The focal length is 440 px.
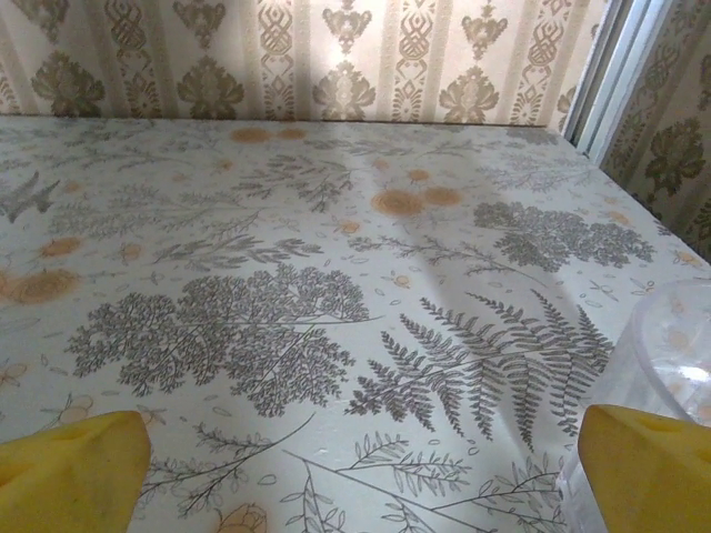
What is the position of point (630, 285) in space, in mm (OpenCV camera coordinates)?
(178, 13, 282)

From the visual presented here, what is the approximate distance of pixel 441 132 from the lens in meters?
0.470

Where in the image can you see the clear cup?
[667, 366]

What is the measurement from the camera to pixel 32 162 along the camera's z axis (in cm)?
36.2

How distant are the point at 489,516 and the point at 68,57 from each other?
0.522 metres

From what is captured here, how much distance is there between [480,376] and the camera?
0.218 meters

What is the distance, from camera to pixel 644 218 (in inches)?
13.88

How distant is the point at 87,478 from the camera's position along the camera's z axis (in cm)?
7.4

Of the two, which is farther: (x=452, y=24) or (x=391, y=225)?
(x=452, y=24)

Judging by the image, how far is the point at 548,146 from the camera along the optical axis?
460 millimetres

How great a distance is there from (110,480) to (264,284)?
18.4 cm

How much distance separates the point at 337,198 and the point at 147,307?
16.5 centimetres

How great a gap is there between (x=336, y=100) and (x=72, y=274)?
0.324 meters

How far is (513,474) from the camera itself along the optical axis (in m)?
0.179

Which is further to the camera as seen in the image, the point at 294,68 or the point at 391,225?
the point at 294,68

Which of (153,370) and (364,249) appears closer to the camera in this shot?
(153,370)

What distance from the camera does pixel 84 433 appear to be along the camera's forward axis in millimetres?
80

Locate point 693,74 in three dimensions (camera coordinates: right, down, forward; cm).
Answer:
(30.0, -17.1, 38.5)
